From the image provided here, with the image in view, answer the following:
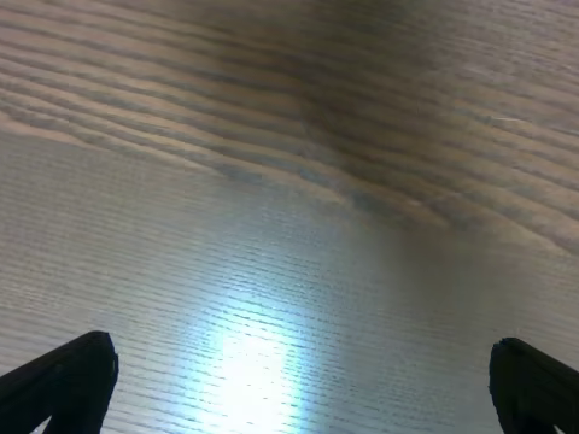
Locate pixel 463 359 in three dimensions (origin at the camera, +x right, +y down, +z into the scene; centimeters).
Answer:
(10.8, 8.9, 23.8)

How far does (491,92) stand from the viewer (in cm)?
22.6

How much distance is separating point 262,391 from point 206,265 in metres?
0.085

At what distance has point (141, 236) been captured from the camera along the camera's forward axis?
233 millimetres

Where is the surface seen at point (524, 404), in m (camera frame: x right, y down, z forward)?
(0.049, 0.039, 0.079)

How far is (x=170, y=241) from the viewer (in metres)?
0.233

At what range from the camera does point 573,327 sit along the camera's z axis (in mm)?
236

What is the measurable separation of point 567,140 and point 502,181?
0.153 feet

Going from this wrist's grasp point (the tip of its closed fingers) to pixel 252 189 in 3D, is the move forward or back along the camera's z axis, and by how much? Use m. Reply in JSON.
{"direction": "forward", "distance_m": 0.136}

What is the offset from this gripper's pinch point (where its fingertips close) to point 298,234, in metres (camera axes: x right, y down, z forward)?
(0.003, -0.024, 0.138)

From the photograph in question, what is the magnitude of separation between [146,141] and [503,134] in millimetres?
210

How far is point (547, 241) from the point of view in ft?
0.763

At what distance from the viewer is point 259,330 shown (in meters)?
0.237

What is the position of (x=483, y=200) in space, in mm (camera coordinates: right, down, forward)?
(116, -10, 231)

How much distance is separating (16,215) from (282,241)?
0.514 ft

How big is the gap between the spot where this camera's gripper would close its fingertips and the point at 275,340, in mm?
149

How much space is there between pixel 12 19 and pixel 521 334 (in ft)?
1.158

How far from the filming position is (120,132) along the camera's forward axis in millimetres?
229

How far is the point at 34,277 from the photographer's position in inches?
9.27

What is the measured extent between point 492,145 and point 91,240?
245mm

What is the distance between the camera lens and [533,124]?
227 mm

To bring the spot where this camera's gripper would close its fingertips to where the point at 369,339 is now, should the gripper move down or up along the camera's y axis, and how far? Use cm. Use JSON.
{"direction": "down", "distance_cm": 4.1}
